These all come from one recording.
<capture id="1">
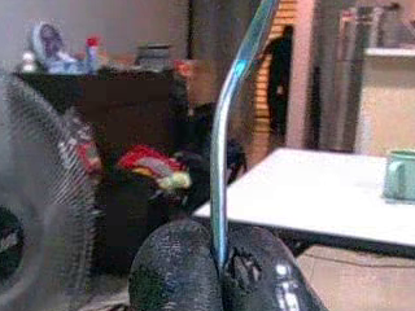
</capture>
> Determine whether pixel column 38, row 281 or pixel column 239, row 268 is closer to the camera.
pixel column 239, row 268
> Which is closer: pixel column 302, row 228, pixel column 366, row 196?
pixel column 302, row 228
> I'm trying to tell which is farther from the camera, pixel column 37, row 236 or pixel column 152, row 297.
pixel column 37, row 236
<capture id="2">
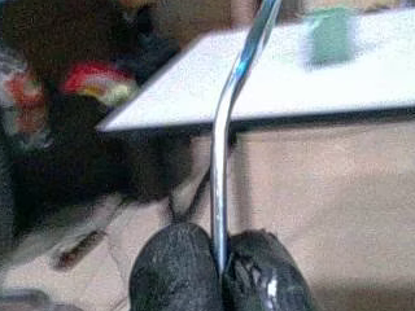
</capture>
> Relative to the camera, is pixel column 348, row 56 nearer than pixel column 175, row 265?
nope
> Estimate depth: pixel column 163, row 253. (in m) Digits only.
0.081
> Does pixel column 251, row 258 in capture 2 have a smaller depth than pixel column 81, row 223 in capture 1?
yep
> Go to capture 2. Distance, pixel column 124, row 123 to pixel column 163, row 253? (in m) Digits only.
0.657
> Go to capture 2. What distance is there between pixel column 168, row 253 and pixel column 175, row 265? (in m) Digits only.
0.004
